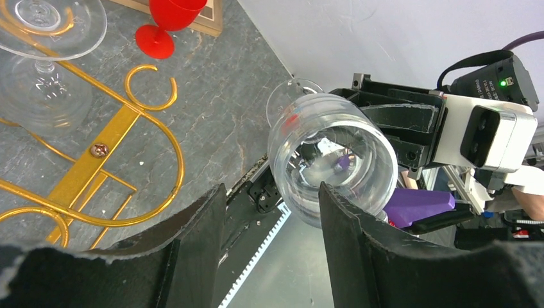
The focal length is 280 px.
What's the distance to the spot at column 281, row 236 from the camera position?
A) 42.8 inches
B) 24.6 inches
B
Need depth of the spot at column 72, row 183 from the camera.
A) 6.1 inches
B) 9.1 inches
A
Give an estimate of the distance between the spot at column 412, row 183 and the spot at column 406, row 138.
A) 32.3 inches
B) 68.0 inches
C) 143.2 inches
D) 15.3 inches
A
